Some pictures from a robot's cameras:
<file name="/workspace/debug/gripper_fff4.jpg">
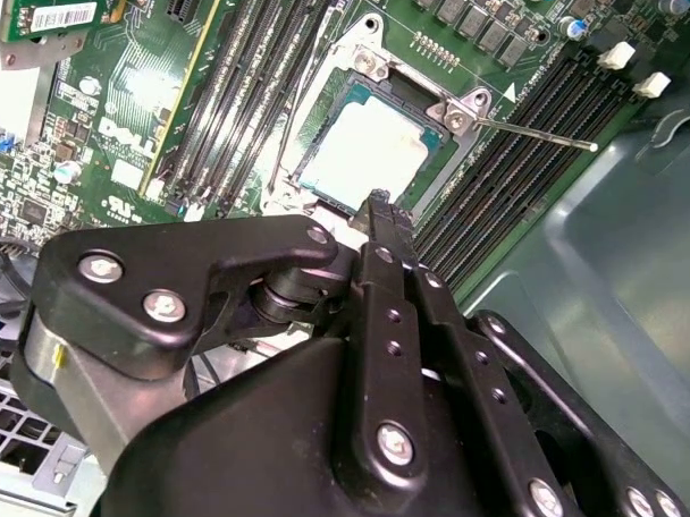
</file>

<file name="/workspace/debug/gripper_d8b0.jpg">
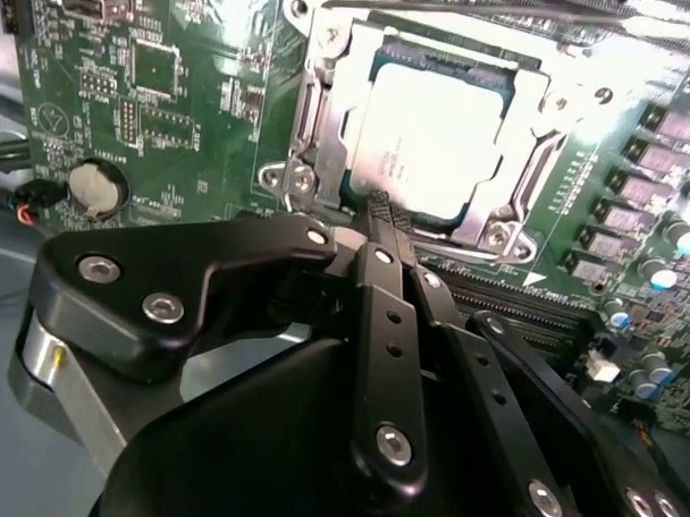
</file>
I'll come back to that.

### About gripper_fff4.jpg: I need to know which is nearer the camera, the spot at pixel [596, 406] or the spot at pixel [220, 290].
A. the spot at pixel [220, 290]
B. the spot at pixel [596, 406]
A

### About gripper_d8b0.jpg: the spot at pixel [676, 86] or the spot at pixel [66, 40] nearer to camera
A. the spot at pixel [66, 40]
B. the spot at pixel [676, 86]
B

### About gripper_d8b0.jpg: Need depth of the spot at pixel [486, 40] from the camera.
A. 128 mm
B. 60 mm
A

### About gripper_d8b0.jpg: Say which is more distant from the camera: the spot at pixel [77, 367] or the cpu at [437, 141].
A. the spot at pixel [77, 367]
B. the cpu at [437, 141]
B

